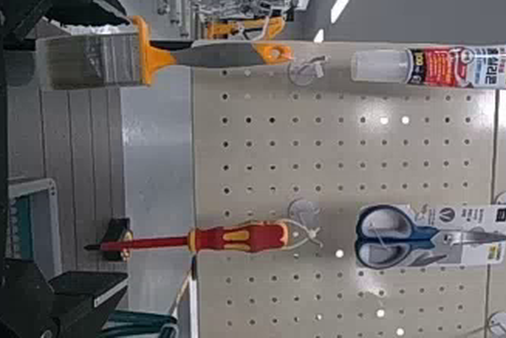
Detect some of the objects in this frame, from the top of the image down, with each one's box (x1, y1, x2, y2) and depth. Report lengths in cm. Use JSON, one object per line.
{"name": "paint brush", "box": [36, 17, 292, 90], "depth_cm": 30.7}
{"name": "beige pegboard", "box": [193, 42, 495, 338], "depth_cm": 41.9}
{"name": "white pegboard hook", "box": [280, 198, 323, 250], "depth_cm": 42.9}
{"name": "red screwdriver", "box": [85, 222, 289, 253], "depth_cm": 33.4}

